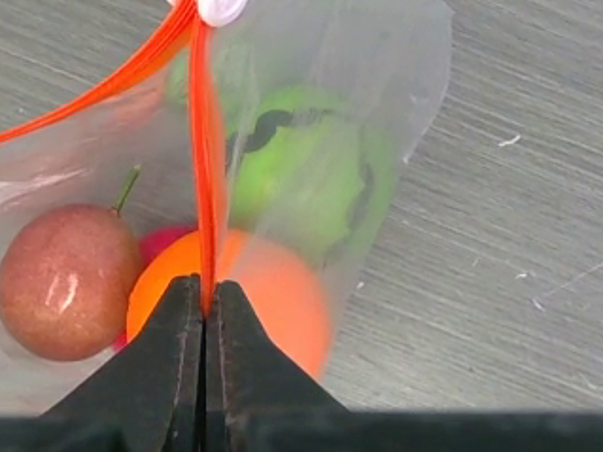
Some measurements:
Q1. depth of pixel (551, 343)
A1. about 41.7 centimeters

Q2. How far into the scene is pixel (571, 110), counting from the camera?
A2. about 41.8 centimeters

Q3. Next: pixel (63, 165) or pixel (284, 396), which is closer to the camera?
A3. pixel (284, 396)

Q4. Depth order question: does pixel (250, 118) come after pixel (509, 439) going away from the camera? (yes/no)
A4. yes

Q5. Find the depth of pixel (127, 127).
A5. about 39.4 centimeters

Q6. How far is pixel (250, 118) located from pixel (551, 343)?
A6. about 20.2 centimeters

